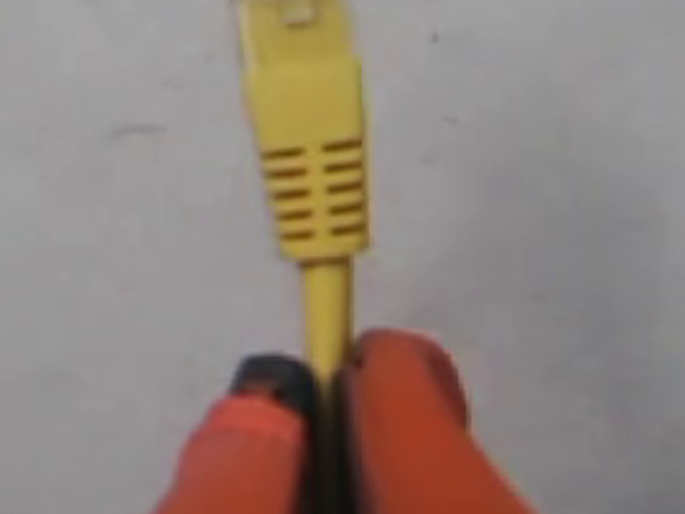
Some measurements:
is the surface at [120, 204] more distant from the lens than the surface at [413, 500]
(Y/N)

Y

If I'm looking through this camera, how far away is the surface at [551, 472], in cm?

18.6

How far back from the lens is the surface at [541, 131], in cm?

17.8

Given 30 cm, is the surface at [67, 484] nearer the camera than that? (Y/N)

Y

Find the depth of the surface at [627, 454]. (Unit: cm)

18.6

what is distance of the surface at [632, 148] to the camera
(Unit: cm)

17.8

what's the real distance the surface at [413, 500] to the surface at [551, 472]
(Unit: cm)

10.0

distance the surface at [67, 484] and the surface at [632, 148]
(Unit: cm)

9.4

